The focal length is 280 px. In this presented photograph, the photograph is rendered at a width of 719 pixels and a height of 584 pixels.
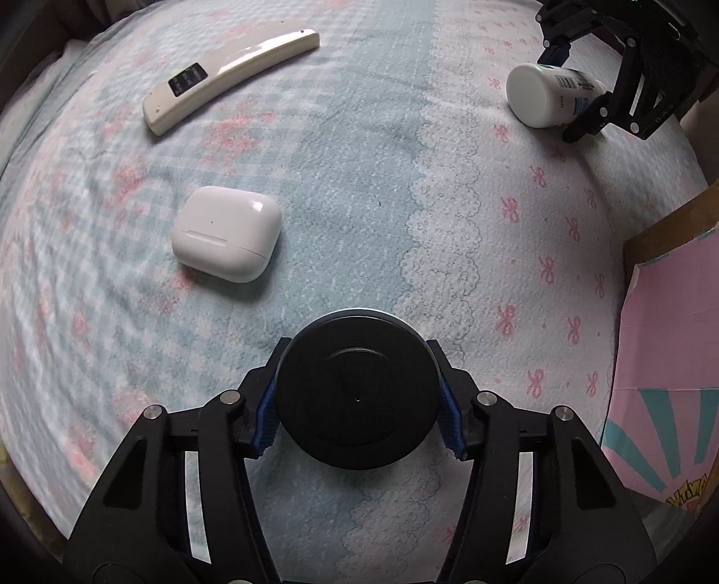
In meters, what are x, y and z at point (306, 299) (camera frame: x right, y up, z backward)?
(-0.024, -0.011, -0.124)

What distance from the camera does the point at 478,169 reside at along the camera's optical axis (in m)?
0.142

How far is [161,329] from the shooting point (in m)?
0.117

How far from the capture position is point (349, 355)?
78 millimetres

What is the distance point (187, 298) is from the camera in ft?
0.401

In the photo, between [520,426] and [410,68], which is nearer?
[520,426]

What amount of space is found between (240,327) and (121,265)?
98 mm

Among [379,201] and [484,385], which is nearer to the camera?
[484,385]

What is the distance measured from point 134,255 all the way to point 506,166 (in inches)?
9.17

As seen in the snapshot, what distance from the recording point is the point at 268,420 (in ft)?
0.251

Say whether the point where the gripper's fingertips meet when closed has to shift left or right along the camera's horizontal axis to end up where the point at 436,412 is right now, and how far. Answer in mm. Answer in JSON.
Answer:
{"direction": "right", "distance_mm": 24}

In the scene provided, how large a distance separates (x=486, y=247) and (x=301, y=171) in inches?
4.12

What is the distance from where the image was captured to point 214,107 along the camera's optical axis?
15.5 cm

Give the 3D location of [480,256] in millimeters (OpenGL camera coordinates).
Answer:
(59, 9, -129)

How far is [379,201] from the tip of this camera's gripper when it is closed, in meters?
0.073

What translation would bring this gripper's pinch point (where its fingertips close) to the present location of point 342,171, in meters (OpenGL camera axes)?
(-0.009, 0.090, -0.010)

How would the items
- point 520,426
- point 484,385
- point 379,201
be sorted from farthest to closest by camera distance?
1. point 379,201
2. point 484,385
3. point 520,426

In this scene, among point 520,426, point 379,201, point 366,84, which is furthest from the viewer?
point 366,84

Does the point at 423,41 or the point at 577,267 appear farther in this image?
the point at 423,41

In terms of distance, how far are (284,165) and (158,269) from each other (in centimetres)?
9.2

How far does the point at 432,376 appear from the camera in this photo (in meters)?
0.079

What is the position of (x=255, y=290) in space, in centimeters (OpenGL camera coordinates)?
(-4.9, -0.7, -12.5)

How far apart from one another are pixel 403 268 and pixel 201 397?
117mm

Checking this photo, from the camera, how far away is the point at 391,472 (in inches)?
4.03

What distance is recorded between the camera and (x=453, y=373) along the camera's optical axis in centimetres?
9.1

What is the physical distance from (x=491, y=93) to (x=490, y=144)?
0.059 metres

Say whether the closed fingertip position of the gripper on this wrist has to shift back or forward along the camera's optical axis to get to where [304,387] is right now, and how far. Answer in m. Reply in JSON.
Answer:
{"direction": "back", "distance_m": 0.054}
